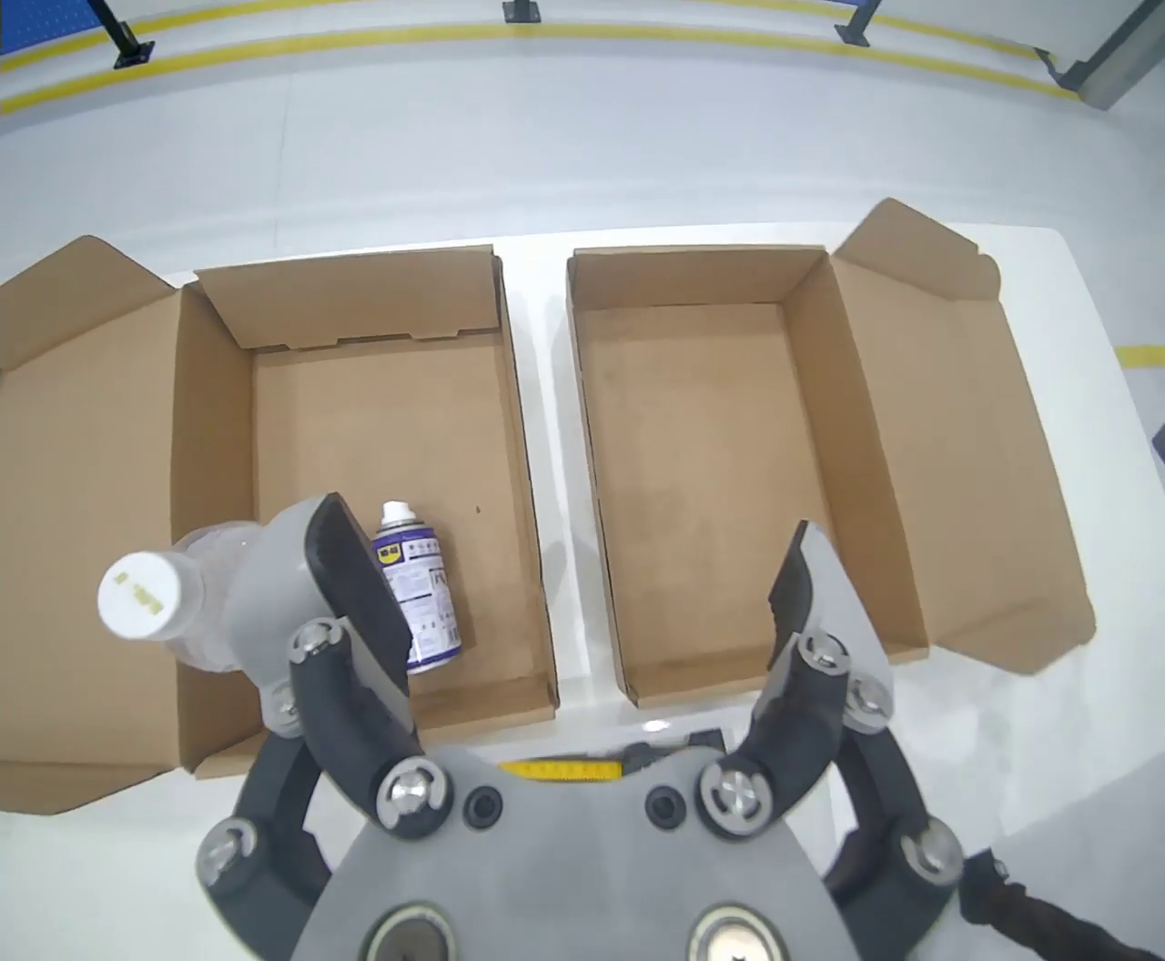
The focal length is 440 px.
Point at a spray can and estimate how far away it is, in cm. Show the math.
Location: (406, 545)
Edge pixels: (393, 501), (439, 665)
Size in the image = √((439 − 393)² + (665 − 501)²) = 170 px
Real size ≈ 11.3 cm
Depth = focal length × real size ÷ size in the image = 440 × 11.3 ÷ 170 = 29.2 cm
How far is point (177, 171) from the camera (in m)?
1.278
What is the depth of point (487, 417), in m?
0.352
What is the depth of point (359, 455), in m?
0.335
